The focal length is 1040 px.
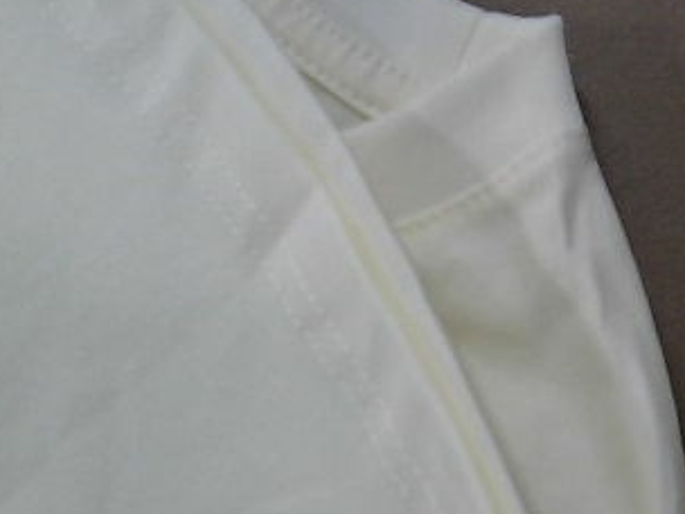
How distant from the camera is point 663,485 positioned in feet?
0.602

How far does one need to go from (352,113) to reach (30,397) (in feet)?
0.266

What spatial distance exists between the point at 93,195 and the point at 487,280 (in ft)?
0.249

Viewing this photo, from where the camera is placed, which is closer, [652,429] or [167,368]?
[652,429]

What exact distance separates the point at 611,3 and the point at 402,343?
3.06 inches

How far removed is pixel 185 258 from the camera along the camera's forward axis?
8.00 inches

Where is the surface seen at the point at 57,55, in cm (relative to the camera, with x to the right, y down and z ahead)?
(-5.3, -3.8, 21.3)

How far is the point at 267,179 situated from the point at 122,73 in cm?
3.5

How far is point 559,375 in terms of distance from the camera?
195 millimetres

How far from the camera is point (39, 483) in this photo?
0.208 metres

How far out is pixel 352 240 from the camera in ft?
0.678

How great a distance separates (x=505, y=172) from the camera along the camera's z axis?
0.194m

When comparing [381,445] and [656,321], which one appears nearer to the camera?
[656,321]

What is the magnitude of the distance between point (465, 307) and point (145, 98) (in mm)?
72

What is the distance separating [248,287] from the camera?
0.692 ft

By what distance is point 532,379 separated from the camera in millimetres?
197

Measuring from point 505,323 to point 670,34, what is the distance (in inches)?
2.47

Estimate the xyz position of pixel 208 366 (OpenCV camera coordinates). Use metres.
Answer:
(-0.026, 0.022, 0.213)

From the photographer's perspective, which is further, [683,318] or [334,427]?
[334,427]

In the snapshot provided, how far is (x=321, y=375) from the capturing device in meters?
0.216

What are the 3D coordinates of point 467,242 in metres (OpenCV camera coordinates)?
(0.024, -0.003, 0.202)
